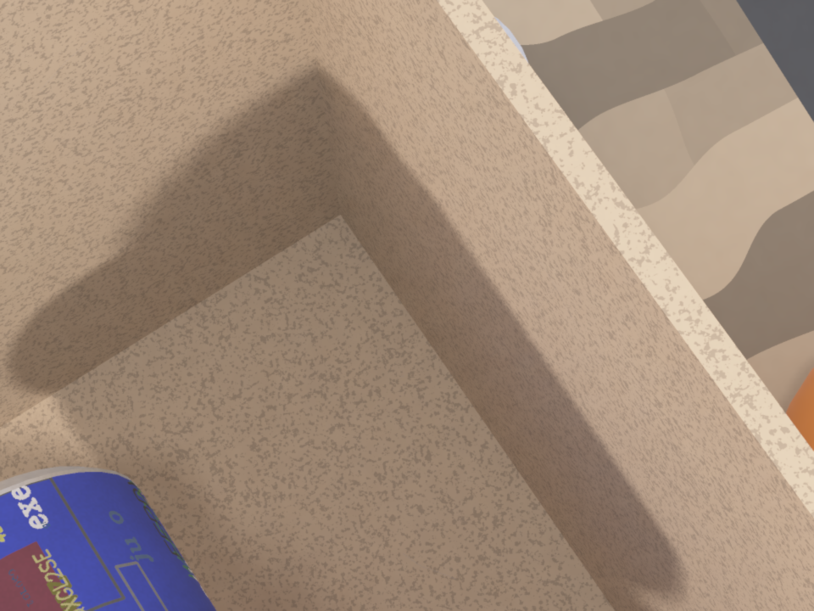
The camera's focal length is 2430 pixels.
Q: So how far away from us is the spot at (631, 63) in this picture in mm? Answer in JSON.
A: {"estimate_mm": 629}
Q: Would you say the spot at (621, 205) lies more than 300 millimeters from where the camera is? Answer in JSON.
A: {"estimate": true}
Q: Of the spot at (282, 70) and the spot at (243, 432), which lies nearer to the camera? Answer in JSON.
A: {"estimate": "spot at (282, 70)"}
Q: Which one is more distant from the lens: the spot at (628, 383) or the spot at (51, 238)? Answer in JSON.
A: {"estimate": "spot at (51, 238)"}
Q: What's the distance from my viewpoint to the spot at (390, 148) in mm? Answer in JSON.
A: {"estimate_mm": 504}
